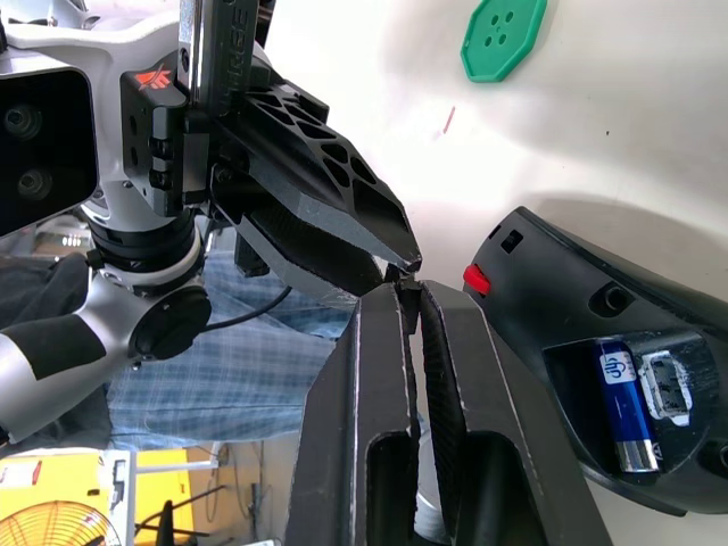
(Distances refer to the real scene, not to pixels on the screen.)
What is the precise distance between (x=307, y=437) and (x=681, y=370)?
100 mm

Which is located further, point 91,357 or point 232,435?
point 232,435

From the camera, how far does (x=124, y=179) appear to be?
0.166 meters

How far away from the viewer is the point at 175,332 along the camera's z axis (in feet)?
1.043

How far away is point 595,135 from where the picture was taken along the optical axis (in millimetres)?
158

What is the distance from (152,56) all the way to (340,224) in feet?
0.300

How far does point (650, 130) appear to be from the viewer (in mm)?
141

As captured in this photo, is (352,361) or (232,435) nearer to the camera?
(352,361)

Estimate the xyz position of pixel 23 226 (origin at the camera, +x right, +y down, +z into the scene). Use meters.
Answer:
(-0.095, -0.012, 0.122)

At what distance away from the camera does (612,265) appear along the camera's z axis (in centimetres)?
12.4

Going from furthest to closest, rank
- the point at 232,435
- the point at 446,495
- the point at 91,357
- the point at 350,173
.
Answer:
the point at 232,435
the point at 91,357
the point at 350,173
the point at 446,495

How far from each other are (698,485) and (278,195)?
128 millimetres

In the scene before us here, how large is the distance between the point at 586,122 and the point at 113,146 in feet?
0.547

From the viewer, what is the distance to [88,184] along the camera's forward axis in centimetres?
12.9

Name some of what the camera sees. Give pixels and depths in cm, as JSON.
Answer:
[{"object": "blue battery", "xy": [625, 405], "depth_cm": 12.2}, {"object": "green octagonal disc", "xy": [505, 35], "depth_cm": 20.1}]

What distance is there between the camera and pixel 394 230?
113 millimetres

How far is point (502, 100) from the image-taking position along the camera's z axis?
20.0cm

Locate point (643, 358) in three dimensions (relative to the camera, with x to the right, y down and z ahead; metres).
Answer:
(0.075, 0.024, 0.119)
